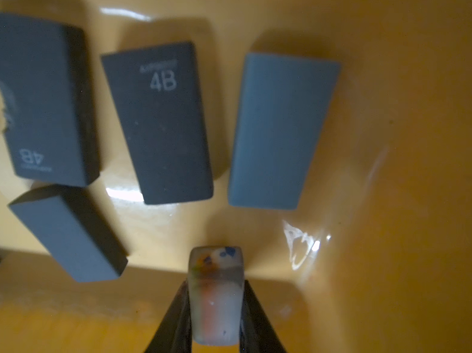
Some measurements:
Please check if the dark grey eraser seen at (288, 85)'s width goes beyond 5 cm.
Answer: Nope.
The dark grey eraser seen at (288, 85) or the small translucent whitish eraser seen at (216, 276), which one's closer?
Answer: The dark grey eraser.
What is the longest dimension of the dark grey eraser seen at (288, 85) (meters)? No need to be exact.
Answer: 0.04 m.
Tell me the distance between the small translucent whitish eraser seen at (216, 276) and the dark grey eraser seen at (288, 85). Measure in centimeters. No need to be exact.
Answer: 6 cm.
